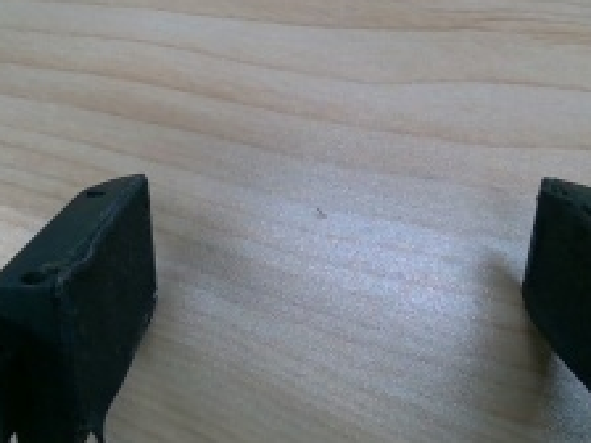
Q: How far is the point at 468,98 from where the picture was taken? Answer in a sentence.
A: Along the camera's viewing axis, the point at 468,98 is 12.7 centimetres out.
Q: Which lies at a shorter distance from the camera: the point at 317,386 or the point at 133,40? Answer in a sentence.
A: Of the point at 317,386 and the point at 133,40, nearest the camera position is the point at 317,386.
Q: As seen in the photo, which lies farther from the camera: the point at 233,394 or the point at 59,32? Answer in a sentence.
A: Between the point at 233,394 and the point at 59,32, the greater distance from the camera belongs to the point at 59,32.
Q: Checking: how far is the point at 339,296 from my camera right now? Answer in a sentence.
A: In this image, the depth of the point at 339,296 is roughly 10.6 centimetres.
Q: How far do you reckon the point at 407,410 is from the point at 59,32? Answer in a sentence.
A: Taking depth into account, the point at 407,410 and the point at 59,32 are 11.3 centimetres apart.
